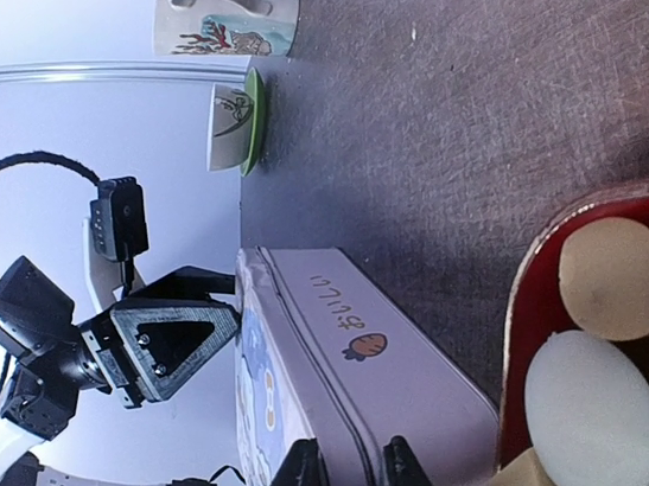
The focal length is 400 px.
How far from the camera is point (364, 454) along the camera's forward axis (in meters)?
0.093

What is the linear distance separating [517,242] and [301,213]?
0.756 ft

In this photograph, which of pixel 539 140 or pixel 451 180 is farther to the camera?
pixel 451 180

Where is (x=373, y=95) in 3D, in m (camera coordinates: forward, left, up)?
(0.198, -0.025, 0.077)

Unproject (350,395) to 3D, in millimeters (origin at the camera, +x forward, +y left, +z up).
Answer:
(116, -8, -46)

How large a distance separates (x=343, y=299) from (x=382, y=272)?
0.025 m

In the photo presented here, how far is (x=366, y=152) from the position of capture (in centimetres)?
20.6

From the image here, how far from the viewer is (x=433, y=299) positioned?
0.149m

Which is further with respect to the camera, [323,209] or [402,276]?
[323,209]

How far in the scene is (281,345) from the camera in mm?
142

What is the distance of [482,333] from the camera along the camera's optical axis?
0.397ft

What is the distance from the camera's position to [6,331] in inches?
9.21

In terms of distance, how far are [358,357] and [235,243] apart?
2.118 feet

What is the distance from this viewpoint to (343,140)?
0.781 ft

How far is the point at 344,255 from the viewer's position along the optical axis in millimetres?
230

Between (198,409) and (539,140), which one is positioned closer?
(539,140)

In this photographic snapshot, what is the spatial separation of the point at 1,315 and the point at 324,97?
0.928 feet

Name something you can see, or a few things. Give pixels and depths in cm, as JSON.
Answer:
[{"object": "chocolate", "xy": [589, 415], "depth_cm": 6.2}, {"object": "red tray", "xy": [528, 301], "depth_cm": 7.9}]
